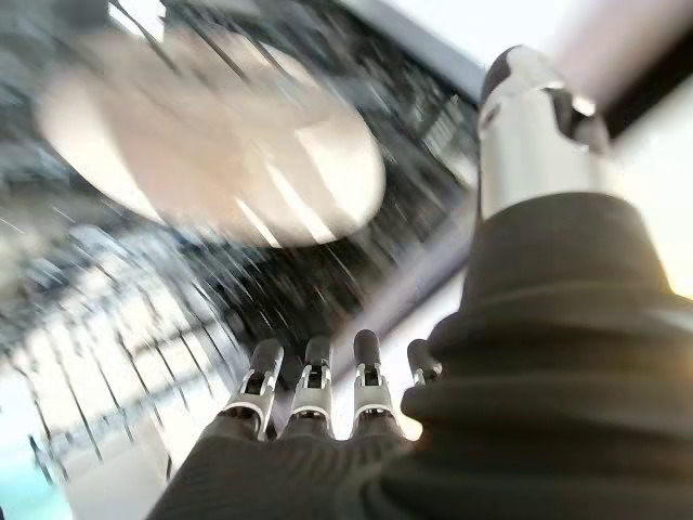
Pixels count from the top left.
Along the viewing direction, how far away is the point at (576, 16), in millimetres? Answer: Approx. 120 millimetres.
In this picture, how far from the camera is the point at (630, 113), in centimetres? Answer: Approx. 11.4 centimetres.
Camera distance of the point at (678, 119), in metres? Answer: Approx. 0.106 metres.
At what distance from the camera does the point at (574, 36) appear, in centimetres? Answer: Approx. 12.2 centimetres.
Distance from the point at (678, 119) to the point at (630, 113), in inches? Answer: Approx. 0.5 inches.
